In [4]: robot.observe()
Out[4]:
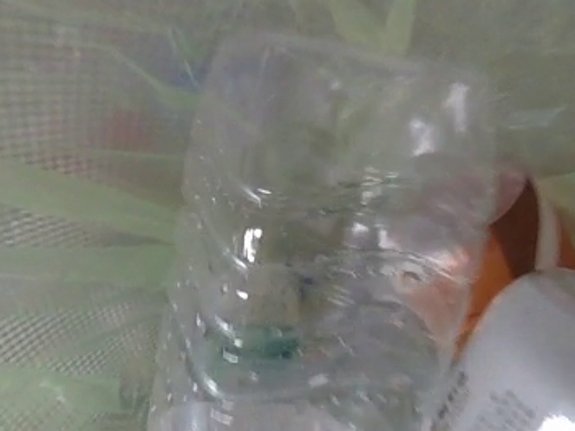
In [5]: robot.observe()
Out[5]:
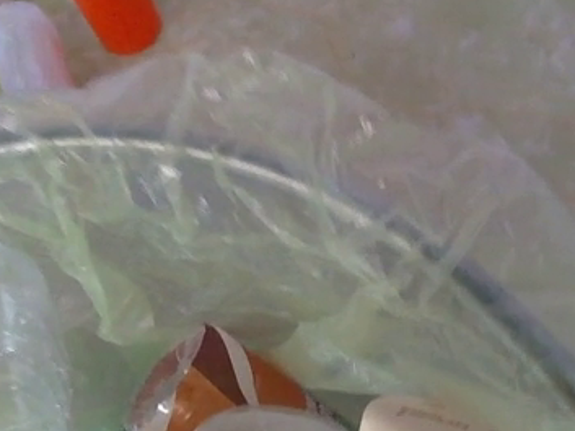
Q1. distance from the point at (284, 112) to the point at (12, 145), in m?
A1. Close to 0.068 meters.

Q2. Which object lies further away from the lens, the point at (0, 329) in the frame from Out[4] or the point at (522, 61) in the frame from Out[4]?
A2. That would be the point at (0, 329) in the frame from Out[4].

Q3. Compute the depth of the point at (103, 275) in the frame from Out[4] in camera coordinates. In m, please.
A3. It's 0.219 meters away.

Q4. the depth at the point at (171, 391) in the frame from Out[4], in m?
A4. That's 0.150 meters.

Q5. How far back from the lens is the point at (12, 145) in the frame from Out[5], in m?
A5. I'd say 0.148 meters.

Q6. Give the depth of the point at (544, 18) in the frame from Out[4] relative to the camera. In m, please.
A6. Depth: 0.122 meters.

